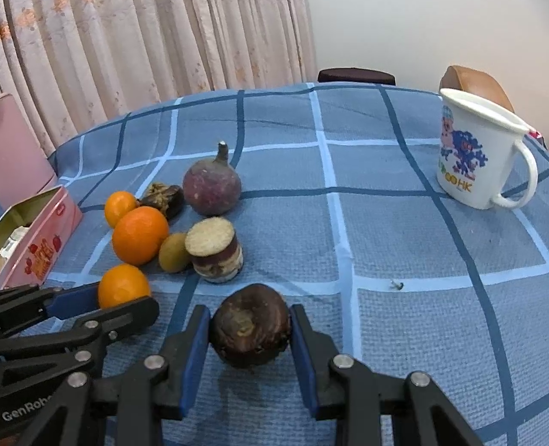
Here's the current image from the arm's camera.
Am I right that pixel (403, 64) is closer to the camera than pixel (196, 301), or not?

nope

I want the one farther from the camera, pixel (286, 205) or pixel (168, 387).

pixel (286, 205)

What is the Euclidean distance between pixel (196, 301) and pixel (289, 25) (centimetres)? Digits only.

229.2

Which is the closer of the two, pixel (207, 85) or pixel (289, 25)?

pixel (207, 85)

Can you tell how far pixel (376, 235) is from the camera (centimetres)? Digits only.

18.6

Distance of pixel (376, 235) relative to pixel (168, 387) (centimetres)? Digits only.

17.0

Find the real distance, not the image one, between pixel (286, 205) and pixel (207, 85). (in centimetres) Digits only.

136.2

